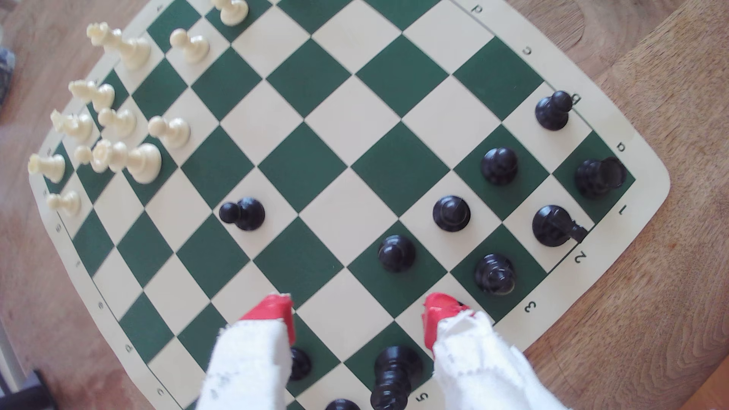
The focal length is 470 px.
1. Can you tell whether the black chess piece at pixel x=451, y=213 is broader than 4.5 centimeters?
No
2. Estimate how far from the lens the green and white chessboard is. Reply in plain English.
From the viewpoint of this photo, the green and white chessboard is 24.1 centimeters away.
